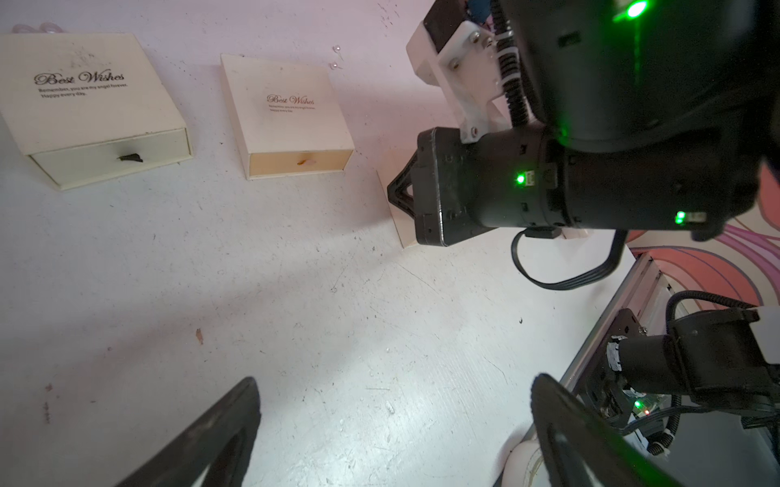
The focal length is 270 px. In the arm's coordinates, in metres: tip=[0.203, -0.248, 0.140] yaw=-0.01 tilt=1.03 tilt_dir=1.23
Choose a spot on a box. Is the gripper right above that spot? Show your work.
Box: pixel (87, 108)
Going straight down, the gripper lands at: (307, 392)
Offset right in the picture ≈ -0.159 m
Offset up in the picture ≈ 0.143 m
Picture right, in the arm's axes = (cos(yaw), sin(yaw)) = (cos(-0.01), sin(-0.01)) = (1.000, -0.010)
Picture up, in the arm's axes = (-sin(yaw), cos(yaw)) = (0.010, 1.000)
Move = offset right × picture right + offset up × picture up = -0.159 × (1.000, -0.010) + 0.143 × (0.010, 1.000) = (-0.158, 0.145) m
Goal = tip + move = (0.203, -0.248) + (-0.158, 0.145) = (0.045, -0.103) m
Distance to move = √((-0.158)² + 0.145²) = 0.214 m
Lined up (within 0.02 m)? 0.214 ≥ 0.02, so no
